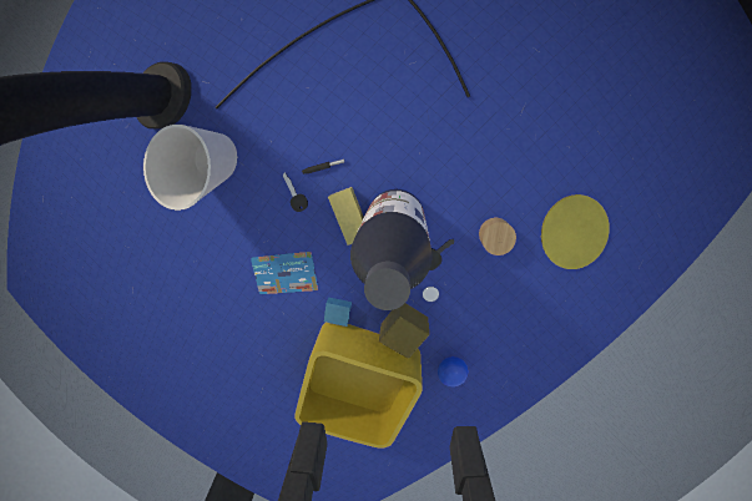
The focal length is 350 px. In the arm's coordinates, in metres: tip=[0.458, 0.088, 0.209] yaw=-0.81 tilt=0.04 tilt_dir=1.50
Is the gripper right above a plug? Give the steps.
Plug: at (321, 166)
Where the gripper would land: (397, 285)
Error right in the picture ≈ -0.093 m
Error up in the picture ≈ 0.056 m
Picture right, in the arm's axes = (cos(yaw), sin(yaw)) = (cos(-0.81), sin(-0.81)) = (0.689, -0.724)
Picture up, in the arm's axes = (-sin(yaw), cos(yaw)) = (0.724, 0.689)
Move = error right * picture right + error up * picture up = -0.093 * (0.689, -0.724) + 0.056 * (0.724, 0.689) = (-0.024, 0.106) m
Goal = tip + move = (0.458, 0.088) + (-0.024, 0.106) = (0.434, 0.194) m
Distance to move = sqrt((-0.024)^2 + 0.106^2) = 0.109 m
Lined up (within 0.02 m)? 0.109 >= 0.02, so no
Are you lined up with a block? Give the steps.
Block: at (347, 212)
Where the gripper would land: (397, 285)
Error right in the picture ≈ -0.062 m
Error up in the picture ≈ 0.003 m
Picture right, in the arm's axes = (cos(yaw), sin(yaw)) = (cos(-0.81), sin(-0.81)) = (0.689, -0.724)
Picture up, in the arm's axes = (-sin(yaw), cos(yaw)) = (0.724, 0.689)
Move = error right * picture right + error up * picture up = -0.062 * (0.689, -0.724) + 0.003 * (0.724, 0.689) = (-0.041, 0.047) m
Goal = tip + move = (0.458, 0.088) + (-0.041, 0.047) = (0.417, 0.135) m
Distance to move = sqrt((-0.041)^2 + 0.047^2) = 0.062 m
Lined up (within 0.02 m)? 0.062 >= 0.02, so no
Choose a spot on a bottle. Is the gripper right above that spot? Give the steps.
Bottle: at (392, 248)
Where the gripper would land: (397, 285)
Error right in the picture ≈ -0.005 m
Error up in the picture ≈ 0.014 m
Picture right, in the arm's axes = (cos(yaw), sin(yaw)) = (cos(-0.81), sin(-0.81)) = (0.689, -0.724)
Picture up, in the arm's axes = (-sin(yaw), cos(yaw)) = (0.724, 0.689)
Move = error right * picture right + error up * picture up = -0.005 * (0.689, -0.724) + 0.014 * (0.724, 0.689) = (0.007, 0.013) m
Goal = tip + move = (0.458, 0.088) + (0.007, 0.013) = (0.465, 0.101) m
Distance to move = sqrt(0.007^2 + 0.013^2) = 0.015 m
Lined up (within 0.02 m)? 0.015 < 0.02, so yes
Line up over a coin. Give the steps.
Coin: at (430, 293)
Where the gripper would land: (397, 285)
Error right in the picture ≈ 0.041 m
Error up in the picture ≈ -0.102 m
Picture right, in the arm's axes = (cos(yaw), sin(yaw)) = (cos(-0.81), sin(-0.81)) = (0.689, -0.724)
Picture up, in the arm's axes = (-sin(yaw), cos(yaw)) = (0.724, 0.689)
Move = error right * picture right + error up * picture up = 0.041 * (0.689, -0.724) + (-0.102) * (0.724, 0.689) = (-0.046, -0.100) m
Goal = tip + move = (0.458, 0.088) + (-0.046, -0.100) = (0.412, -0.012) m
Distance to move = sqrt((-0.046)^2 + (-0.100)^2) = 0.110 m
Lined up before moving (within 0.02 m)? 0.110 >= 0.02, so no
